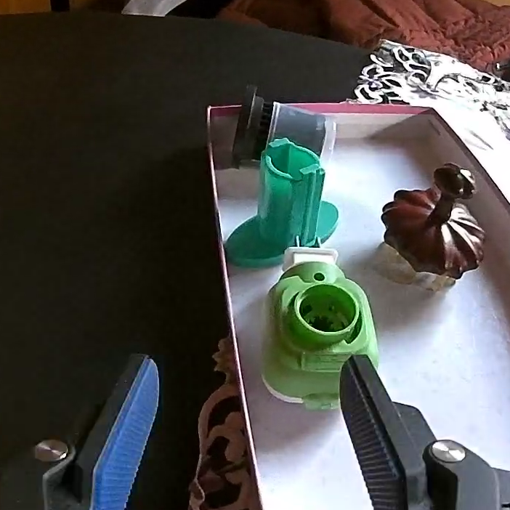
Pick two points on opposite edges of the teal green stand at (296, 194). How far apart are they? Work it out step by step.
Actual size ≈ 6.6 cm
Opposite edges: (268, 266), (314, 153)
Size in pixels = √((314 − 268)² + (266 − 153)²) = 122 px
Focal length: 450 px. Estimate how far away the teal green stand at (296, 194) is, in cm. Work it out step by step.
Distance = focal length × actual size ÷ size in pixels = 450 × 6.6 ÷ 122 = 24.3 cm
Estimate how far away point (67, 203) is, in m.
0.28
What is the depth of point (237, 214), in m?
0.28
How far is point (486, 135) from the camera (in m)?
0.38
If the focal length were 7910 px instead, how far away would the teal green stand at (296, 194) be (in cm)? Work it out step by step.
Distance = focal length × actual size ÷ size in pixels = 7910 × 6.6 ÷ 122 = 427.9 cm
